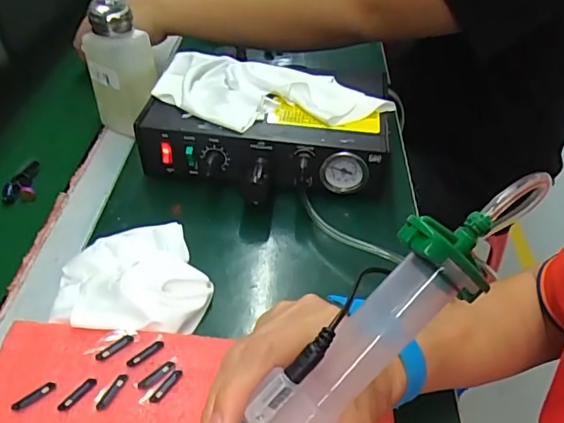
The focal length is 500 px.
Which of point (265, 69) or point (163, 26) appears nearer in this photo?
point (265, 69)

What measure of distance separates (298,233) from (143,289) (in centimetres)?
17.4

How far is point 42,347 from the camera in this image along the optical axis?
0.346 meters

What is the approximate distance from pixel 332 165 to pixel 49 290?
0.261 metres

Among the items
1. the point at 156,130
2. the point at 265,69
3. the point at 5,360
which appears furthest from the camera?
the point at 265,69

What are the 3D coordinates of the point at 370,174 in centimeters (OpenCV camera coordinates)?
(8.4, -3.5, 47.7)

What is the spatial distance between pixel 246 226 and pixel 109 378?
190mm

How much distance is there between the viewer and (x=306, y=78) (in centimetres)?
51.4

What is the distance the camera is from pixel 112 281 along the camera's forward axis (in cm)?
37.2

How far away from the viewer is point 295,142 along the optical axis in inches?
18.19

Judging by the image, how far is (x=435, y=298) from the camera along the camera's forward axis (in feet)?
0.655

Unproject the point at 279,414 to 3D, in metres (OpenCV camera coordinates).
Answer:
(-0.001, 0.083, 0.202)

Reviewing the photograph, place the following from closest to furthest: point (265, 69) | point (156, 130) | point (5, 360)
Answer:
point (5, 360) < point (156, 130) < point (265, 69)

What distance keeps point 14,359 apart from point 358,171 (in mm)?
317

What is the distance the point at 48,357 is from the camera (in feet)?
1.115

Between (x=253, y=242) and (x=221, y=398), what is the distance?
0.279m

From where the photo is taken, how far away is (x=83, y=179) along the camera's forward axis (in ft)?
1.666

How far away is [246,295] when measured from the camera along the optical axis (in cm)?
40.2

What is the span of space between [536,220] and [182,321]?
31.99 inches

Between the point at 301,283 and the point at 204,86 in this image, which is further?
the point at 204,86

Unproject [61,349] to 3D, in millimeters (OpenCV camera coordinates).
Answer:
(-150, 94, 344)

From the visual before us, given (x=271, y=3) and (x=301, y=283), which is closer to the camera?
(x=301, y=283)

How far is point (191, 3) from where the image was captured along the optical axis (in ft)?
1.917
